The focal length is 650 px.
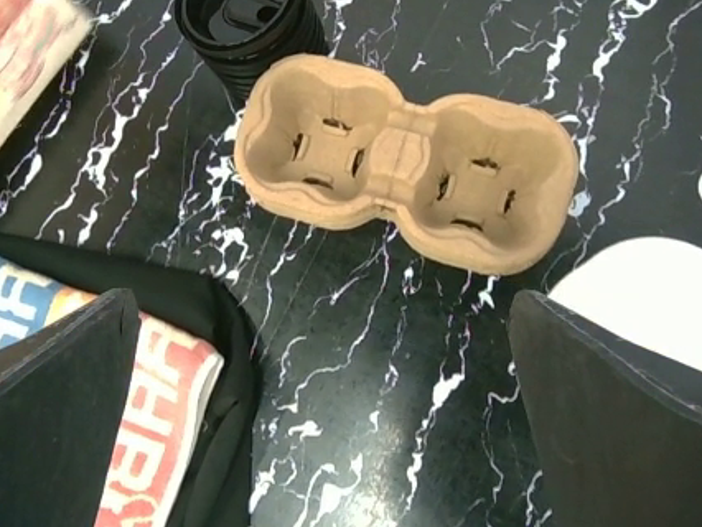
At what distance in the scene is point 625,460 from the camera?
0.097m

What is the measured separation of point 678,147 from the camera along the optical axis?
46.5cm

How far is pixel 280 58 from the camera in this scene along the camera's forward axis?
17.03 inches

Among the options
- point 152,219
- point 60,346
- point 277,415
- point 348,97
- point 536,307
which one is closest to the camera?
point 60,346

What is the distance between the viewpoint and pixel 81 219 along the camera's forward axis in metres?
0.508

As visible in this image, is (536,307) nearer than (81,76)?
Yes

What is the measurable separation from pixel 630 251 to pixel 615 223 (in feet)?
0.538

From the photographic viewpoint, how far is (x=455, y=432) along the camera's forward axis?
0.456m

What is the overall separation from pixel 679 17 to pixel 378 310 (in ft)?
1.034

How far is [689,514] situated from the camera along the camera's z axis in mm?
80

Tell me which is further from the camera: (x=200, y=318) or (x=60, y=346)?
(x=200, y=318)

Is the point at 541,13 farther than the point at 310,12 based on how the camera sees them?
Yes

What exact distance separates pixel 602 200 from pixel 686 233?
60mm

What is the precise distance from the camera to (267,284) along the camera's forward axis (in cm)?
48.4

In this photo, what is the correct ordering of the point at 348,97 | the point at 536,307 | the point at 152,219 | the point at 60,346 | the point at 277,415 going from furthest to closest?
1. the point at 152,219
2. the point at 277,415
3. the point at 348,97
4. the point at 536,307
5. the point at 60,346

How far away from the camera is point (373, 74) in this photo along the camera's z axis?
0.417 metres

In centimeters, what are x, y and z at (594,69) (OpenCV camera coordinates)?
(18.2, -14.5, 47.9)

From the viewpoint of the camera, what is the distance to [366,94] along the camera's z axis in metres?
0.425

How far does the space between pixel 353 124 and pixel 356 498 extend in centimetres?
26.1

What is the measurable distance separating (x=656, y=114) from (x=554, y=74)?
3.08 inches

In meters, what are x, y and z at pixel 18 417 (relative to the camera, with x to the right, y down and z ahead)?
(-0.048, 0.022, 0.092)

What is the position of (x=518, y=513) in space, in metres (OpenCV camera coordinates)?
(0.111, 0.166, 0.445)

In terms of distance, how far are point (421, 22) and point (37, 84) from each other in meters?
0.305
